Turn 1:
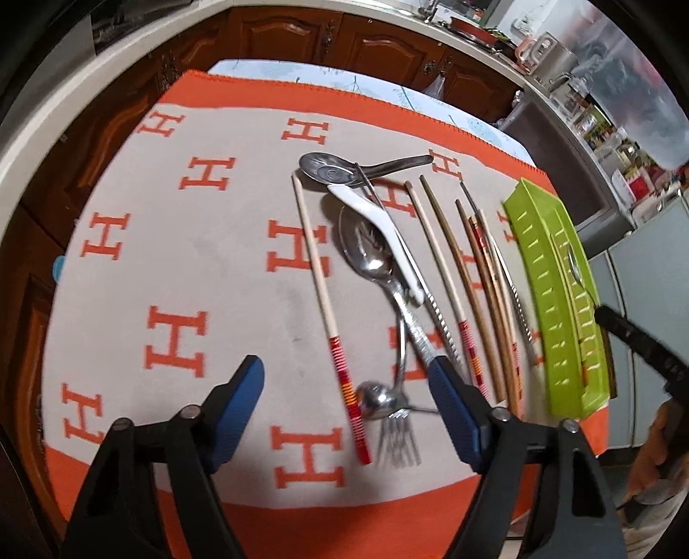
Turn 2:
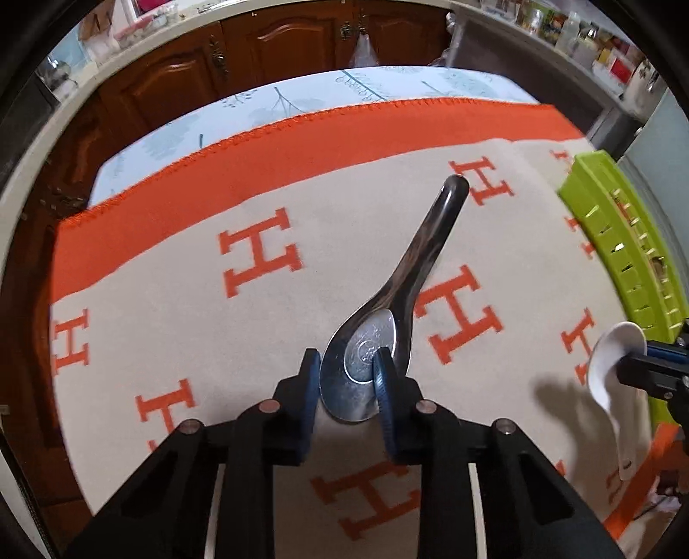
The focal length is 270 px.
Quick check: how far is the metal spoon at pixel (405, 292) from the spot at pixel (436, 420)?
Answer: Roughly 6.5 cm
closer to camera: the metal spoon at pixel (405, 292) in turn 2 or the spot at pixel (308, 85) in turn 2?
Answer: The metal spoon at pixel (405, 292) in turn 2
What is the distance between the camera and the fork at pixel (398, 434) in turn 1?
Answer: Roughly 16.4 cm
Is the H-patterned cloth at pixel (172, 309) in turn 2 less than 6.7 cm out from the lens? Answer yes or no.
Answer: No
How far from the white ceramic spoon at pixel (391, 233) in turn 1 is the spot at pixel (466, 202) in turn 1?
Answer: Roughly 14.1 cm
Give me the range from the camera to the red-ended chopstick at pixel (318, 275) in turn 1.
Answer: Roughly 18.9 cm
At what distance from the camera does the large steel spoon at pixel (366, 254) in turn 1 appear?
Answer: Roughly 19.6 cm
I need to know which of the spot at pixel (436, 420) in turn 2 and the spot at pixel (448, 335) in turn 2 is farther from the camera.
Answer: The spot at pixel (448, 335) in turn 2
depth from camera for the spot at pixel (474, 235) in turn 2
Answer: Roughly 15.6 cm
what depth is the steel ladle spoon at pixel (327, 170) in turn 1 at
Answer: Roughly 21.8 cm
